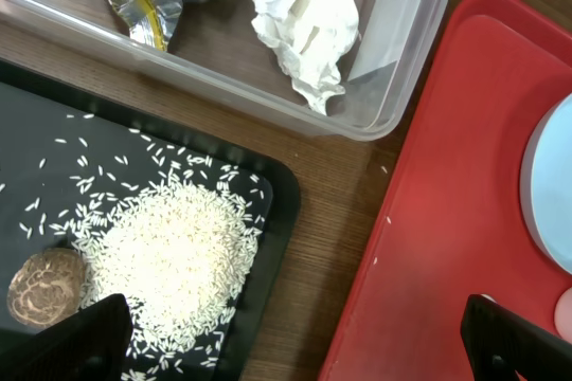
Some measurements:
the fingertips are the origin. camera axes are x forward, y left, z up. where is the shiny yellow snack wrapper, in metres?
(0.112, 0.091, 0.140)
